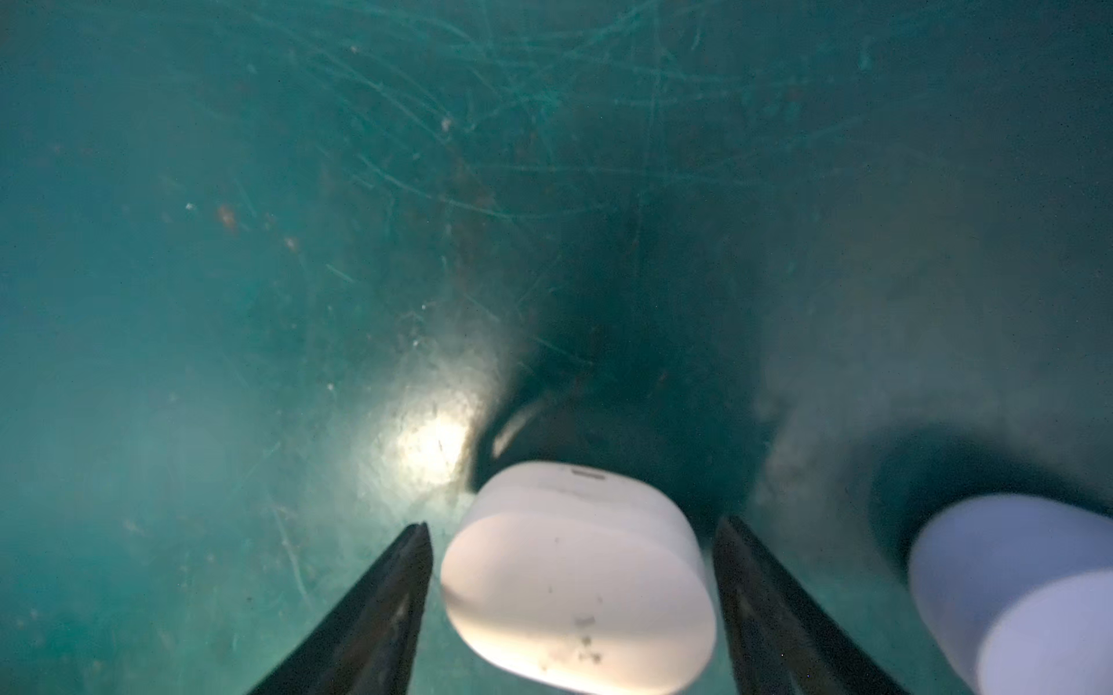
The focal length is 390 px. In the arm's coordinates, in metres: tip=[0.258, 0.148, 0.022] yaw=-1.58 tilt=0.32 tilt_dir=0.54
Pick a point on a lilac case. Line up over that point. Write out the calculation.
Lilac case: at (1018, 596)
Where the gripper would land: (556, 539)
Gap right in the picture ≈ 0.085 m
Gap up in the picture ≈ 0.008 m (measured in the arm's xy plane; from this camera angle, the point appears below the landing spot)
Picture right, in the arm's axes = (cos(yaw), sin(yaw)) = (cos(-1.58), sin(-1.58)) = (-0.009, -1.000)
Picture up, in the arm's axes = (-sin(yaw), cos(yaw)) = (1.000, -0.009)
Move = gap right × picture right + gap up × picture up = 0.085 × (-0.009, -1.000) + 0.008 × (1.000, -0.009) = (0.007, -0.085) m
Target = tip + move = (0.258, 0.148) + (0.007, -0.085) = (0.265, 0.063) m
Distance to move = √(0.007² + (-0.085)²) = 0.085 m
Lined up to begin with (within 0.02 m)? 0.085 ≥ 0.02, so no
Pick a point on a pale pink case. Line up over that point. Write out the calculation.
Pale pink case: at (578, 578)
Where the gripper would land: (556, 539)
Gap right in the picture ≈ 0.007 m
Gap up in the picture ≈ 0.003 m
Picture right, in the arm's axes = (cos(yaw), sin(yaw)) = (cos(-1.58), sin(-1.58)) = (-0.009, -1.000)
Picture up, in the arm's axes = (-sin(yaw), cos(yaw)) = (1.000, -0.009)
Move = gap right × picture right + gap up × picture up = 0.007 × (-0.009, -1.000) + 0.003 × (1.000, -0.009) = (0.003, -0.007) m
Target = tip + move = (0.258, 0.148) + (0.003, -0.007) = (0.261, 0.141) m
Distance to move = √(0.003² + (-0.007)²) = 0.008 m
Lined up to begin with (within 0.02 m)? 0.008 < 0.02, so yes
